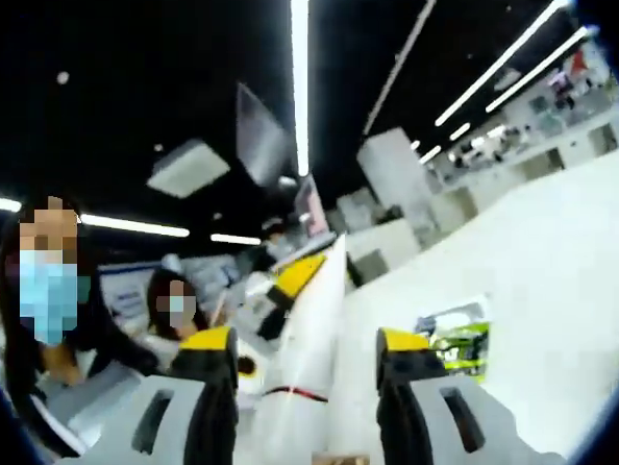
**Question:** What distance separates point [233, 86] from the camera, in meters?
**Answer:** 2.061 meters

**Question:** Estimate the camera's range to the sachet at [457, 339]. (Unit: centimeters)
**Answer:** 19.5 centimeters

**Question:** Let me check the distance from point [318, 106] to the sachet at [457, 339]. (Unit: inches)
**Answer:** 147.6 inches

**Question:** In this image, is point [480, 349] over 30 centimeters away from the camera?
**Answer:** Nope

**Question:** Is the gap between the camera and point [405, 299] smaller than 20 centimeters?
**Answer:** Nope

